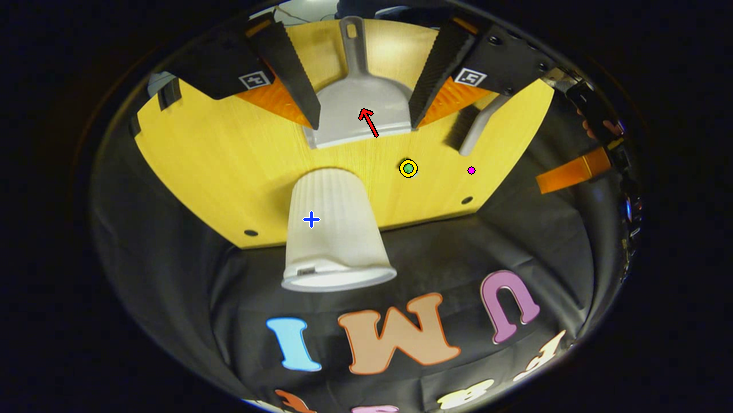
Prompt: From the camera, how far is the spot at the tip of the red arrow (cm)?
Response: 29.0

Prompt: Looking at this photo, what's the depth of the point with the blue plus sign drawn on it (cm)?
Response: 31.2

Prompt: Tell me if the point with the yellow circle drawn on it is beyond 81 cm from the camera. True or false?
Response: False

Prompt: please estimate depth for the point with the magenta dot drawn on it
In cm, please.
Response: 50.2

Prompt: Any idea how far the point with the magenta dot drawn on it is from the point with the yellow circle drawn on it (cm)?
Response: 25.0

